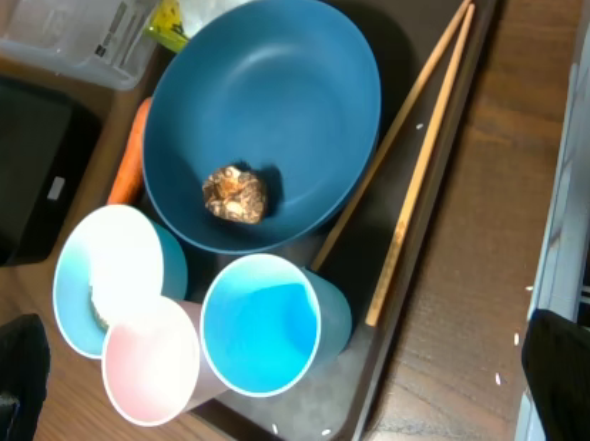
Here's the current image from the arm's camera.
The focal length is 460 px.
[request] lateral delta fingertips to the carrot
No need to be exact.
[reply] For the carrot: 15cm left.
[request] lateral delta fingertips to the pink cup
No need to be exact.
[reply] For the pink cup: 8cm left.
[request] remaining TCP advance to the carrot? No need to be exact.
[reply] 31cm or so.
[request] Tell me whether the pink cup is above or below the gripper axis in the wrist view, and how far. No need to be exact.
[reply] 17cm down in the tool frame.
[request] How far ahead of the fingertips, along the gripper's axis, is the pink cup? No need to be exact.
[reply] It's 14cm.
